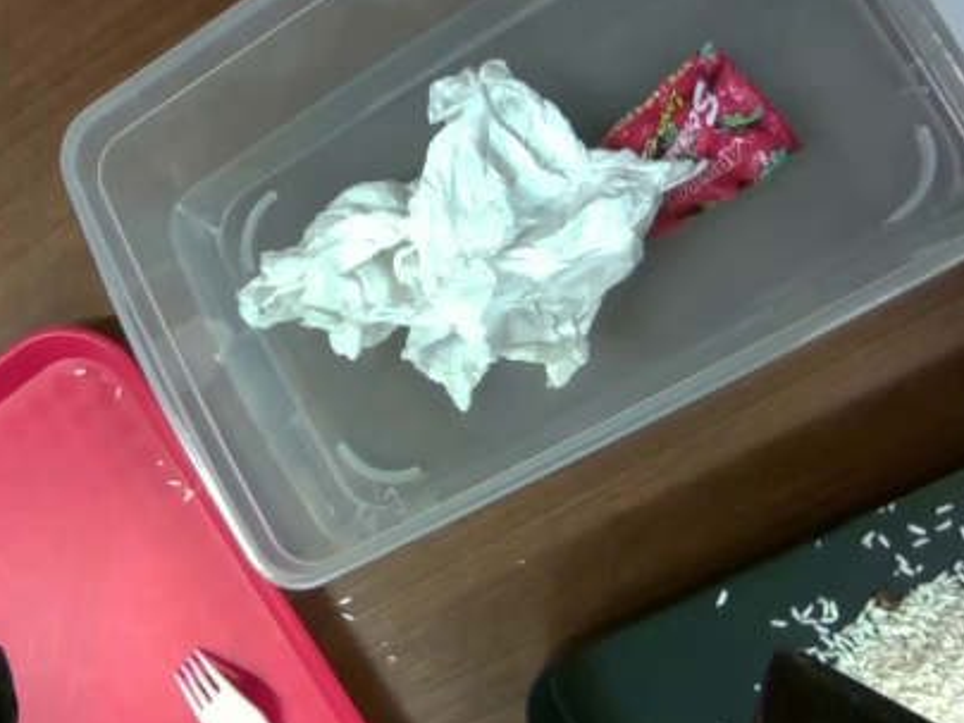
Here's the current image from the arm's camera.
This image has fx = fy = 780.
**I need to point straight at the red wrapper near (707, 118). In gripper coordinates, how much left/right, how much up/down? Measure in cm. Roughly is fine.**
13 centimeters to the right and 5 centimeters up

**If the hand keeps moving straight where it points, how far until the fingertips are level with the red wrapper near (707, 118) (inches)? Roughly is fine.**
10 inches

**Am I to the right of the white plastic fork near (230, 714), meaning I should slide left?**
yes

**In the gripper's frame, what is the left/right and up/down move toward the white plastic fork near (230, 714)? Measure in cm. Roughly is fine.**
7 centimeters to the left and 21 centimeters down

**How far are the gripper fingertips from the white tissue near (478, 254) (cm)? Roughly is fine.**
23 centimeters

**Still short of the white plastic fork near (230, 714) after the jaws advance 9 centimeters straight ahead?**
yes

